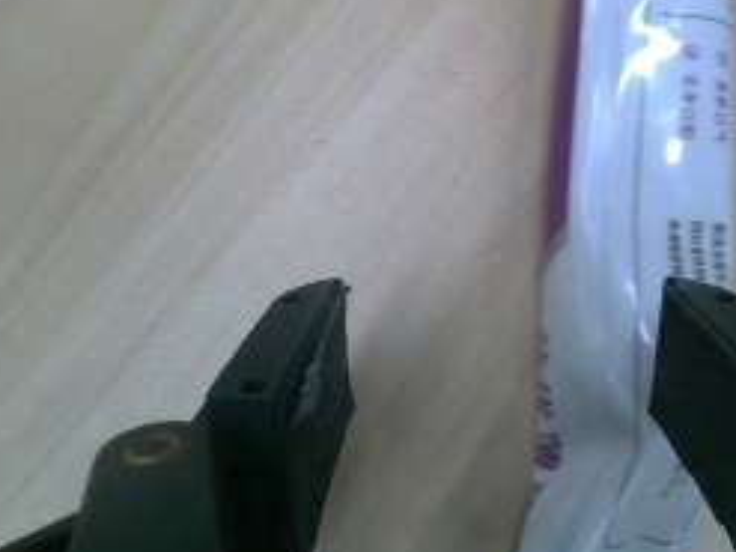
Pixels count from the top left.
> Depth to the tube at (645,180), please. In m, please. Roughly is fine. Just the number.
0.12
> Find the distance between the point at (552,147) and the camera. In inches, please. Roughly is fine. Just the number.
6
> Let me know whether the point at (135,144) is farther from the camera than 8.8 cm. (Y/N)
Y
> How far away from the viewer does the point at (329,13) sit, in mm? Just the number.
151
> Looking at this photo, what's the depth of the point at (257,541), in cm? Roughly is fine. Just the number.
7
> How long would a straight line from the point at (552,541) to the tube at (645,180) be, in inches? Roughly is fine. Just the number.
3
